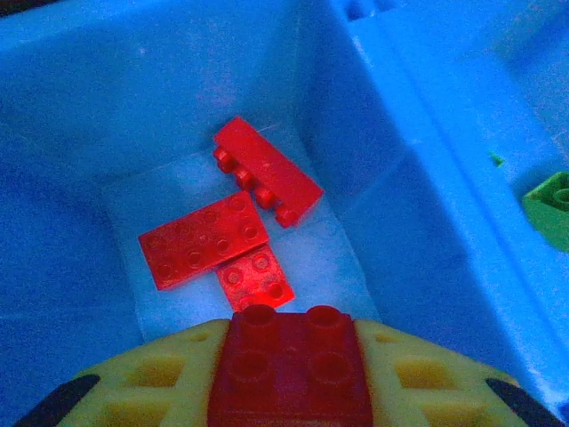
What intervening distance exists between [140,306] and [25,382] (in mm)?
86

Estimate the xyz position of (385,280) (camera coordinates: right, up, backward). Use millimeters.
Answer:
(49, -33, -166)

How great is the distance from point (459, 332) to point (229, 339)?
8.0 centimetres

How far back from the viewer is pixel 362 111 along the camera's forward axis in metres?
0.123

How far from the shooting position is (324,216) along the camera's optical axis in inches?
8.08

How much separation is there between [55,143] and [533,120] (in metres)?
0.276

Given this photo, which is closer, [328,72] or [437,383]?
[437,383]

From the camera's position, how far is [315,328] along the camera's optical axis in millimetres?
76

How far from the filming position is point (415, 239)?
0.121 metres

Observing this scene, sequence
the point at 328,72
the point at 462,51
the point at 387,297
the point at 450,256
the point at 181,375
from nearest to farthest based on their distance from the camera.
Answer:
the point at 181,375 → the point at 450,256 → the point at 328,72 → the point at 387,297 → the point at 462,51

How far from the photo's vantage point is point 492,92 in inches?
9.01

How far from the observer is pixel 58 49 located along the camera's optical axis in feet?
0.377

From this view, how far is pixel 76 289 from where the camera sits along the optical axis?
0.147 meters

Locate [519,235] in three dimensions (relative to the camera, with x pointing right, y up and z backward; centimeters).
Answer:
(6.6, -0.6, -9.6)

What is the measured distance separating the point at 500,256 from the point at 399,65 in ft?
0.213

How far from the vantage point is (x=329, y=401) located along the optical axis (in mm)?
61

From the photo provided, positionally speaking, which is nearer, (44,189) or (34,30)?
(34,30)

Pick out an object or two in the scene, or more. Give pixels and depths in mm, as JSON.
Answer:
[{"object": "green lego", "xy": [551, 197], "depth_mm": 203}, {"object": "red lego", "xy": [292, 366], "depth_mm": 70}]
